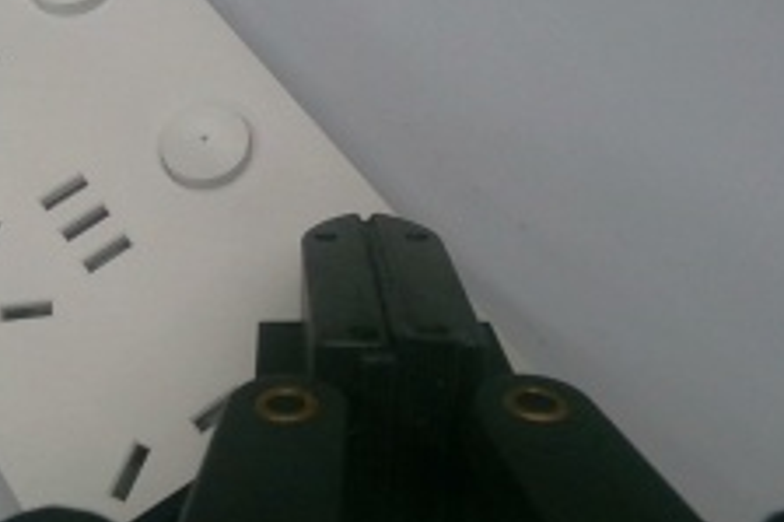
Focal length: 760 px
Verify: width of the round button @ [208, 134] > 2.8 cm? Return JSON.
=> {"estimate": false}
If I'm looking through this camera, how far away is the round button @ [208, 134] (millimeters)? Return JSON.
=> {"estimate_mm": 119}
